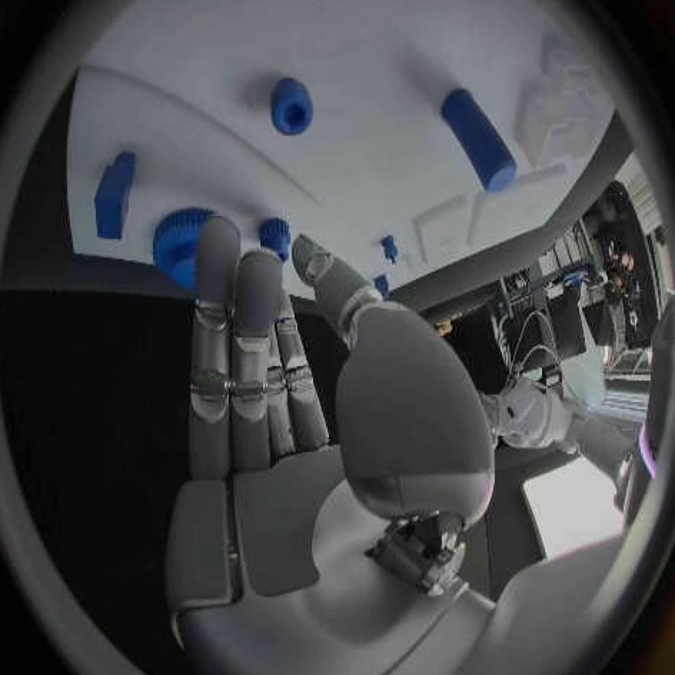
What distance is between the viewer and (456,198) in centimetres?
13.0

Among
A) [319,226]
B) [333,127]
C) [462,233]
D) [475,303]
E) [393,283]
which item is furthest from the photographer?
[475,303]

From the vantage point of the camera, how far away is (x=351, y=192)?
11.0 centimetres

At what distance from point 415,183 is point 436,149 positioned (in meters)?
0.028

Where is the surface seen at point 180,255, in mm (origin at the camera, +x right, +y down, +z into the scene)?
(-94, -40, 88)

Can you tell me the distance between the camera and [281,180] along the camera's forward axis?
0.089 m

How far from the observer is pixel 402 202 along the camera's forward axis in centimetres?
12.9

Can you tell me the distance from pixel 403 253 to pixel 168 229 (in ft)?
0.726

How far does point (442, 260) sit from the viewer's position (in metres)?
0.247

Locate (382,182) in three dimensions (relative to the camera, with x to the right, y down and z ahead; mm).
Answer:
(30, -80, 107)

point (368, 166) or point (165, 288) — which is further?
point (165, 288)

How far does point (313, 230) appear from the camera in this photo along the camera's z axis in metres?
0.138

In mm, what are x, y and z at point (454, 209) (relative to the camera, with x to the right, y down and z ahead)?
(102, -88, 135)

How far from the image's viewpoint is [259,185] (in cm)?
8.7

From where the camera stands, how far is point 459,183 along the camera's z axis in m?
0.114

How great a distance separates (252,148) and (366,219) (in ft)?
0.317

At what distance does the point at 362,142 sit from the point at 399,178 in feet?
0.127

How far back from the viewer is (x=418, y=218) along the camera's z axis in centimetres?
15.1

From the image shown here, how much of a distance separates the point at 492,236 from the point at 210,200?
310mm

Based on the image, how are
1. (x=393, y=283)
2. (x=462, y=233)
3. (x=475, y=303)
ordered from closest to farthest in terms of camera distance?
(x=462, y=233), (x=393, y=283), (x=475, y=303)

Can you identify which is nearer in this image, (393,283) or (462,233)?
(462,233)

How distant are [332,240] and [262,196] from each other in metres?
0.073

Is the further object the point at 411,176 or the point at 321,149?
the point at 411,176
